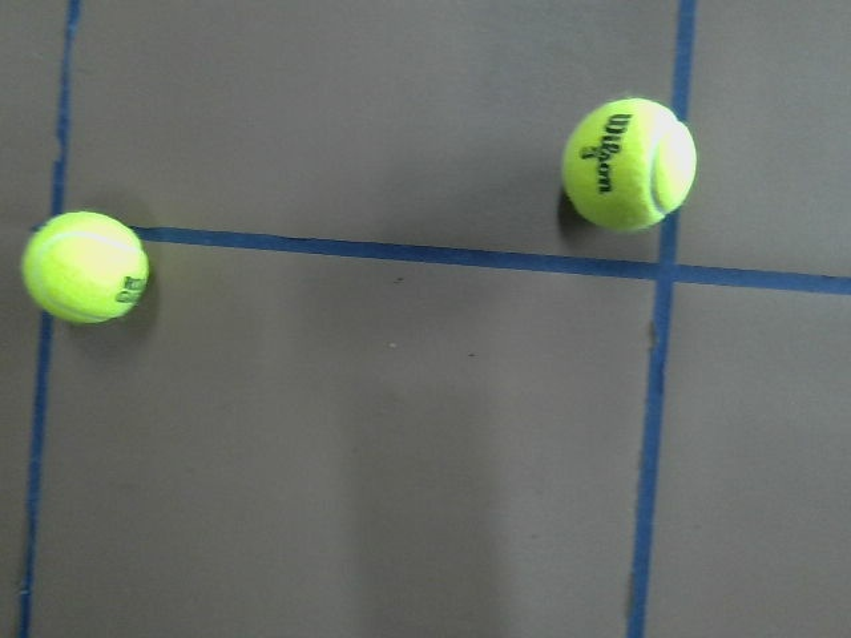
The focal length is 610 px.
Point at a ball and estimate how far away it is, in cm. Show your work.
Location: (630, 156)
Edge pixels: (563, 164), (696, 164)
Size in pixels = 696 - 563 = 133 px
Physical size ~ 6.6 cm
Distance = focal length * physical size / size in pixels = 610 * 6.6 / 133 = 30.3 cm
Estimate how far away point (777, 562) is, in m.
0.352
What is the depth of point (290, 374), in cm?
39.6
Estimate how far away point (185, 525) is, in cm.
40.7
